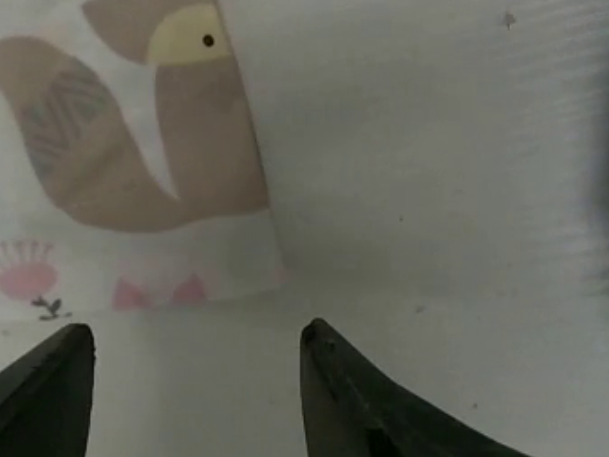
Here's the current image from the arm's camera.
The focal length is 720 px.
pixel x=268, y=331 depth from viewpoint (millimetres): 171
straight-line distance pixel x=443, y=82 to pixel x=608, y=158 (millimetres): 35
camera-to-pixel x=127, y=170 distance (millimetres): 160
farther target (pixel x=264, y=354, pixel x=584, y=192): pixel x=264, y=354
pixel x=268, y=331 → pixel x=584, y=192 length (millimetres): 75
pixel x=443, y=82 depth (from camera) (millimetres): 145
